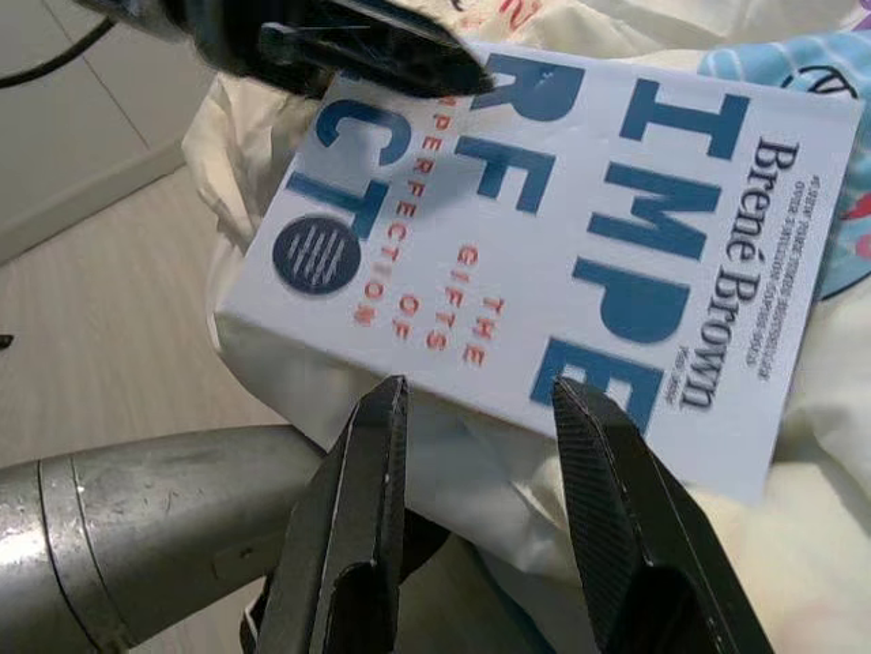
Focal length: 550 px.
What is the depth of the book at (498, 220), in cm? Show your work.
Actual size ≈ 20.1 cm
Edge pixels: (290, 166), (809, 303)
Size in pixels = sqrt((809 - 290)^2 + (303 - 166)^2) = 537 px
Depth = focal length * actual size / size in pixels = 550 * 20.1 / 537 = 20.6 cm
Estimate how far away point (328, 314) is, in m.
0.22
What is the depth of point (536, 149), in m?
0.21
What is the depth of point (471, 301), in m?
0.20
